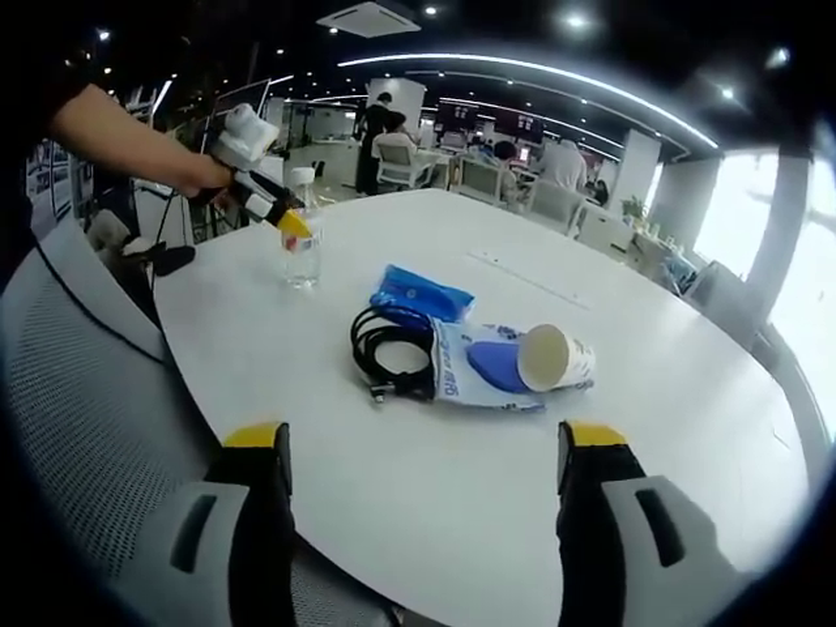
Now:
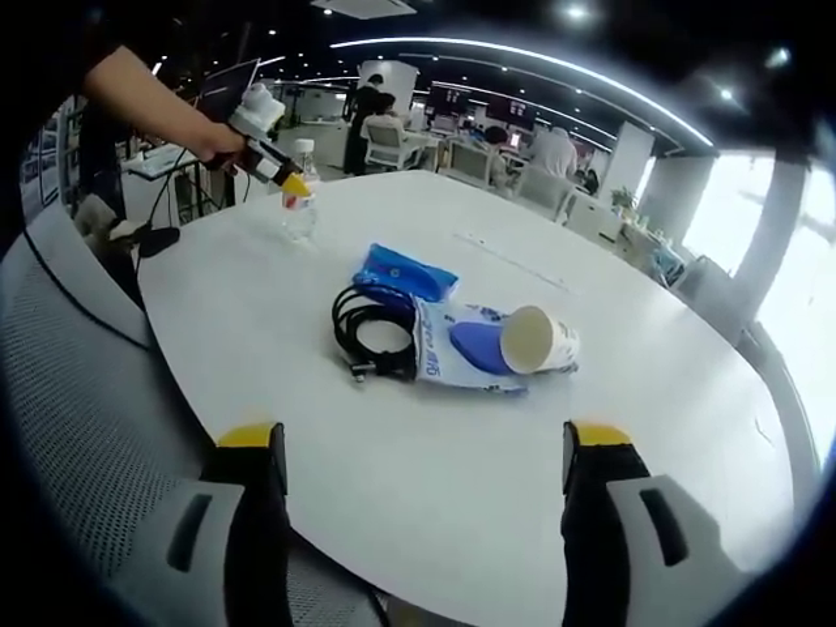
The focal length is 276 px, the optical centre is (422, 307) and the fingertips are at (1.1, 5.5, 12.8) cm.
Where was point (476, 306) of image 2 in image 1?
[492, 325]
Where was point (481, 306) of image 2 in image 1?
[497, 325]
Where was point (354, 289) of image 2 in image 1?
[371, 310]
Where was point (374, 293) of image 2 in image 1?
[391, 314]
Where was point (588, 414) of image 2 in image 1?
[588, 418]
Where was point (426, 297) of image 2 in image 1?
[443, 317]
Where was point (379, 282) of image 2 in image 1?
[396, 303]
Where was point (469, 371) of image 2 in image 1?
[486, 390]
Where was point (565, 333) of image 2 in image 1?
[581, 349]
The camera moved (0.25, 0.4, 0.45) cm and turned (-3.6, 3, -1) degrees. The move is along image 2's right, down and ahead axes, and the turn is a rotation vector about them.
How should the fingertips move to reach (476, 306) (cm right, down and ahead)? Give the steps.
In image 1: (492, 325)
Lens distortion: small
Without the rotation = (492, 325) rotated by (3.6, -3, 1) degrees = (476, 309)
Shift in y = 309 − 306 = 3 px, too small to triangulate
Estimated depth ≈ 36.6 cm
Right of the camera = (x − centre x) × depth / focal length = (476 − 422) × 36.6 / 276 = 7.2 cm
Down from the camera = (y − centre y) × depth / focal length = (306 − 307) × 36.6 / 276 = -0.1 cm
From the fingertips = (right, down, depth) − fingertips = (7.2, -0.1, 36.6) − (1.1, 5.5, 12.8) = (6.1, -5.6, 23.8) cm
Is that point where the fingertips would close? no
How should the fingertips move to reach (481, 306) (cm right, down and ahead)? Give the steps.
In image 1: (497, 325)
Lens distortion: small
Without the rotation = (497, 325) rotated by (3.6, -3, 1) degrees = (481, 309)
Shift in y = 309 − 306 = 3 px, too small to triangulate
Estimated depth ≈ 37.0 cm
Right of the camera = (x − centre x) × depth / focal length = (481 − 422) × 37.0 / 276 = 7.9 cm
Down from the camera = (y − centre y) × depth / focal length = (306 − 307) × 37.0 / 276 = -0.1 cm
From the fingertips = (right, down, depth) − fingertips = (7.9, -0.1, 37.0) − (1.1, 5.5, 12.8) = (6.8, -5.6, 24.2) cm
Is that point where the fingertips would close? no
